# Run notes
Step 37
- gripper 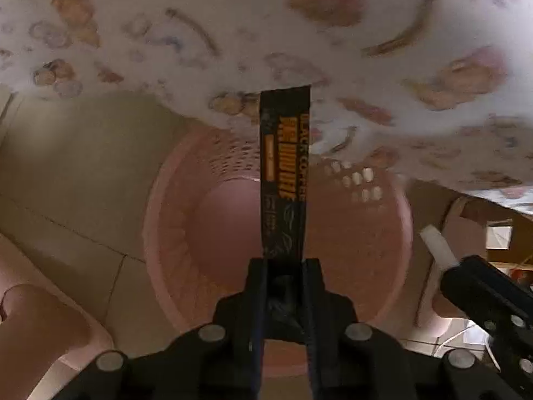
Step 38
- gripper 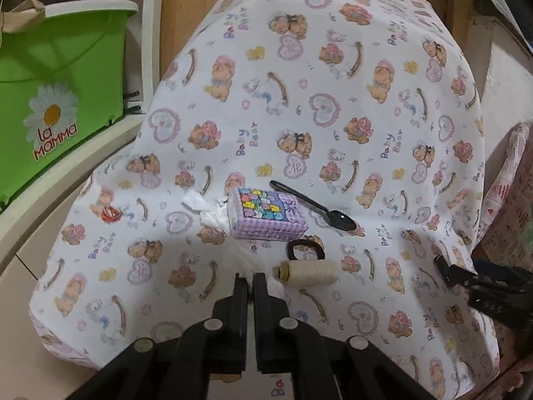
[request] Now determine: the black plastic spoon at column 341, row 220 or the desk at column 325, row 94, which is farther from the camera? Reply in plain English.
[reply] Looking at the black plastic spoon at column 341, row 220 and the desk at column 325, row 94, the one further back is the black plastic spoon.
